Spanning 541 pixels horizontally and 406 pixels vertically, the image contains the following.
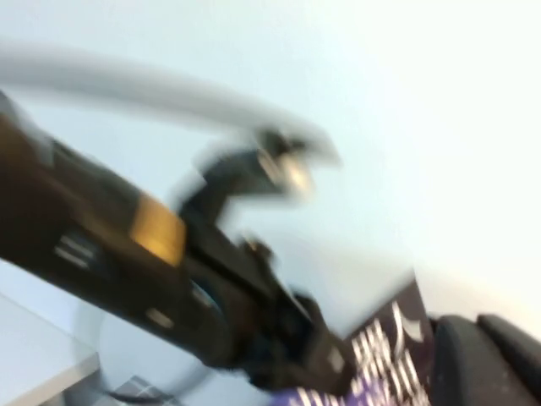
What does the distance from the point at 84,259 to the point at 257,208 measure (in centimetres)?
33.4

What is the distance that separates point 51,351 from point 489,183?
2.433 ft

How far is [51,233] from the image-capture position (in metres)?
0.204

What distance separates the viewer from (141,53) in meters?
0.577

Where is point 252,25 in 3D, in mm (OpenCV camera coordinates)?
(-16, -177, 484)

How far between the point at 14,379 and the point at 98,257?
27.47 inches

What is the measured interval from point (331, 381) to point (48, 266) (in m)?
0.155

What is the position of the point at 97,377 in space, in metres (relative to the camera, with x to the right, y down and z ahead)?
(-0.289, 0.276, 0.872)

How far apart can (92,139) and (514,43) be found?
0.491 metres

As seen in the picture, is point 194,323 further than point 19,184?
Yes

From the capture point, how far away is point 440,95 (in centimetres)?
40.4

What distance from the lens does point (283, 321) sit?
25.7 centimetres

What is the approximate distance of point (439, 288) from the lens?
0.442 m

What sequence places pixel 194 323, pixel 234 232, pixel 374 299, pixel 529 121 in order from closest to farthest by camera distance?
1. pixel 194 323
2. pixel 529 121
3. pixel 374 299
4. pixel 234 232

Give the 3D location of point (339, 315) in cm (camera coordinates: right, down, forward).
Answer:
(7.0, 10.2, 51.2)

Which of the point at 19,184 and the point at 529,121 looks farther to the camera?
the point at 529,121

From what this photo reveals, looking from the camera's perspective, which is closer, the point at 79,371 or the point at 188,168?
the point at 188,168

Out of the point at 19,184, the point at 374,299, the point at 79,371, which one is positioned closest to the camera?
the point at 19,184

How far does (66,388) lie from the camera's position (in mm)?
829

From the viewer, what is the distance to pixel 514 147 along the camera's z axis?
38.5 centimetres

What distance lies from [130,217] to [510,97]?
0.295m

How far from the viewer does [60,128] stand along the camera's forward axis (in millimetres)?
688

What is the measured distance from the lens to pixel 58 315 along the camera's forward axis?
0.910 metres
